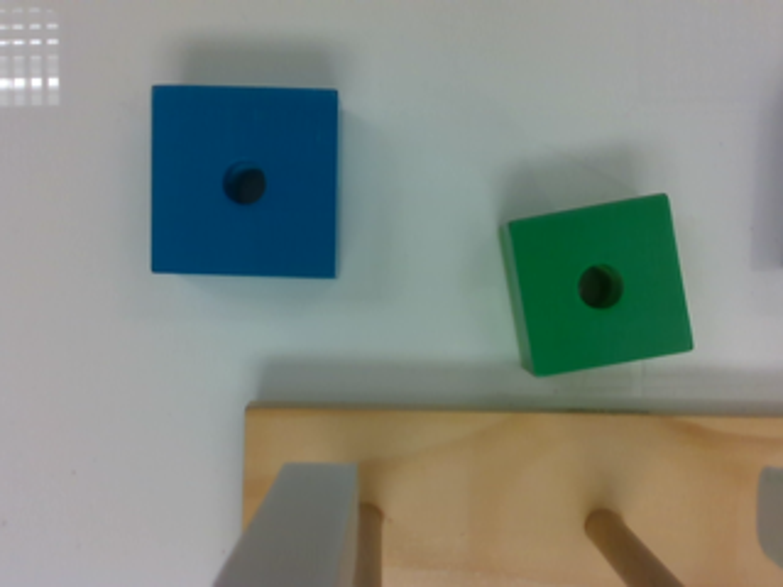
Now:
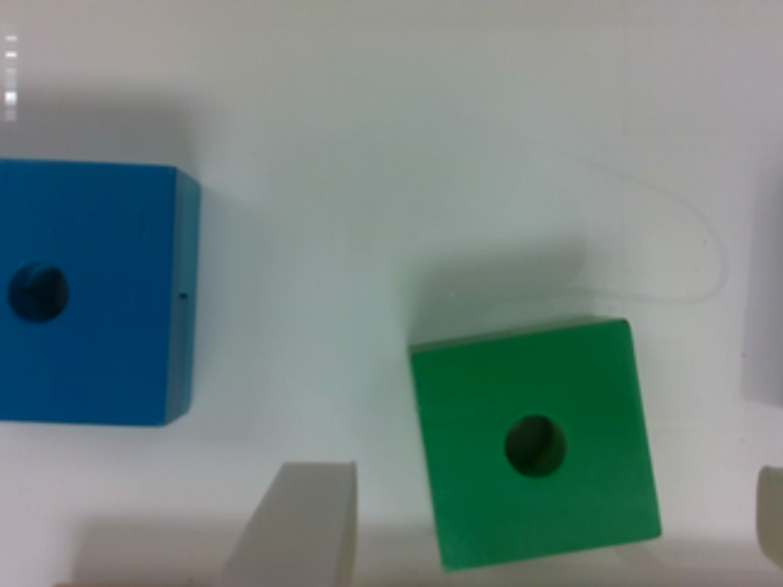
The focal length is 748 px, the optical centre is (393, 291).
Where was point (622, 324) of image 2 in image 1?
[663, 196]
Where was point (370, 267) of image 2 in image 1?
[470, 168]
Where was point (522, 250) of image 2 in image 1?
[584, 153]
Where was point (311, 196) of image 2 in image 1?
[425, 115]
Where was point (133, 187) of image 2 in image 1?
[309, 105]
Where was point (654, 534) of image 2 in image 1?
[687, 348]
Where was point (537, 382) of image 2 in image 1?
[601, 240]
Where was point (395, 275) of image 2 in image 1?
[488, 173]
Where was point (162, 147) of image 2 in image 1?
[314, 81]
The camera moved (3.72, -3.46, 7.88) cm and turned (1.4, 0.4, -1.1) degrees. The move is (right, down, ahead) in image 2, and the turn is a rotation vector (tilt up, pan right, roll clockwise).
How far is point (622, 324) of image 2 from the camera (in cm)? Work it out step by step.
In image 1: (663, 196)
Lens distortion: small
With the camera's turn undone = (663, 196) rotated by (-1.4, -0.4, 1.1) degrees = (658, 220)
Shift in y = 220 − 324 = -104 px
Pixels from centre = 220 − 291 = -71 px
Depth = (focal length × move down − pixels from centre × move ahead) / shift = (748 × (-3.46) − (-71) × 7.88) / (-104) = (-2588.08 − (-559.48)) / (-104) = -2028.6 / (-104) = 19.5 cm
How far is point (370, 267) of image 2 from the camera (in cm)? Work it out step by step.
In image 1: (470, 168)
Lens distortion: small
With the camera's turn undone = (470, 168) rotated by (-1.4, -0.4, 1.1) degrees = (467, 188)
Shift in x = 467 − 370 = 97 px
Pixels from centre = 467 − 393 = 74 px
Depth = (focal length × move right − pixels from centre × move ahead) / shift = (748 × 3.72 − 74 × 7.88) / 97 = (2782.56 − 583.12) / 97 = 2199.44 / 97 = 22.7 cm
